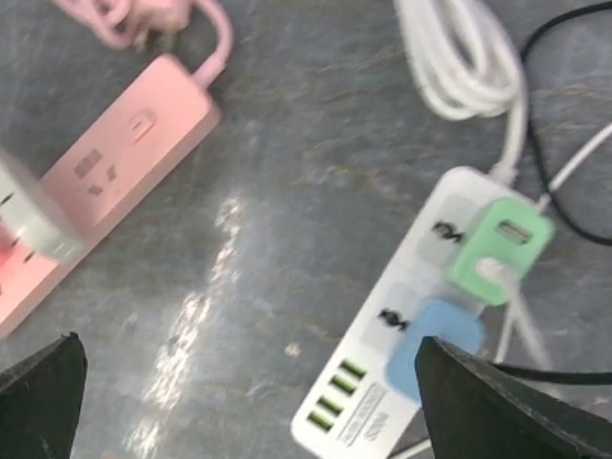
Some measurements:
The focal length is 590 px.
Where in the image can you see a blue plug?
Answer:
(443, 317)
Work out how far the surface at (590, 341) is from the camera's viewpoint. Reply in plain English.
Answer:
Close to 30.2 cm.
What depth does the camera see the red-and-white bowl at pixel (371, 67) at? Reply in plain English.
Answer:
I can't answer that: there isn't a red-and-white bowl in the photo.
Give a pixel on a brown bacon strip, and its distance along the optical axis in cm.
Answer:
There isn't a brown bacon strip in this view.
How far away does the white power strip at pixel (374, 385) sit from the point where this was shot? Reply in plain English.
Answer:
I'd estimate 28.8 cm.
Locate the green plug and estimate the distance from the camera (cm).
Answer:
(500, 249), 23.9 cm
